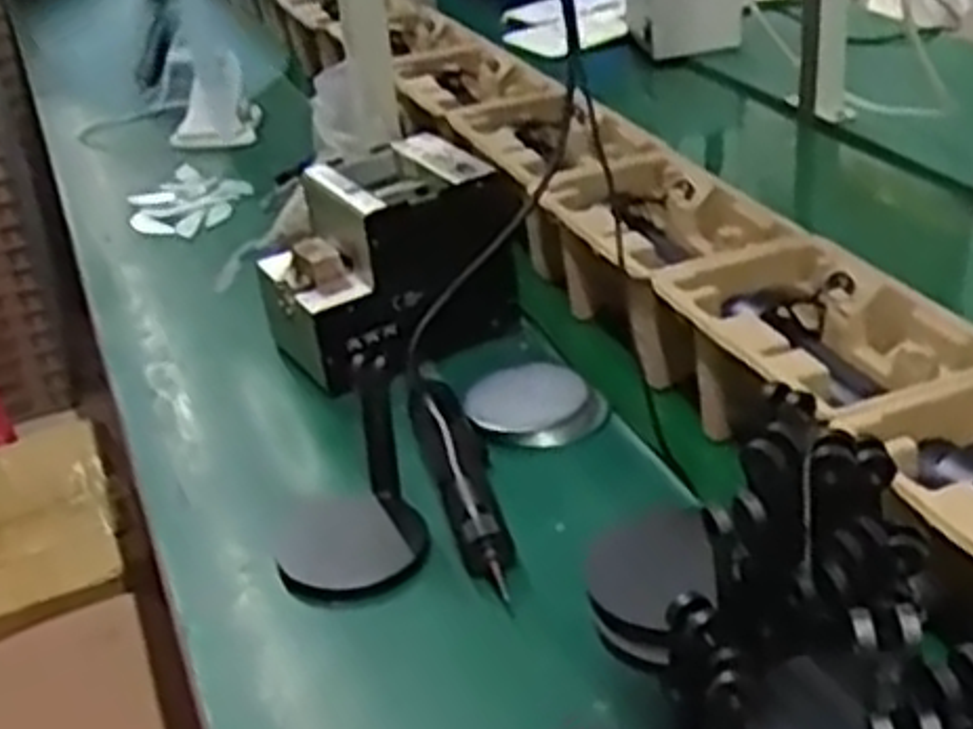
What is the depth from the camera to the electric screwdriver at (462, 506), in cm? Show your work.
Opposite edges: (420, 376), (509, 607)
Actual size across the line of sight ≈ 17.4 cm
Size in pixels = sqrt((509 - 420)^2 + (607 - 376)^2) = 248 px
Focal length ≈ 1260 px
Depth = focal length * actual size / size in pixels = 1260 * 17.4 / 248 = 88.4 cm
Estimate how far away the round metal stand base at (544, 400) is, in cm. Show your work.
Opposite edges: (461, 404), (607, 404)
Actual size across the line of sight ≈ 11.2 cm
Size in pixels = 607 - 461 = 146 px
Depth = focal length * actual size / size in pixels = 1260 * 11.2 / 146 = 96.7 cm
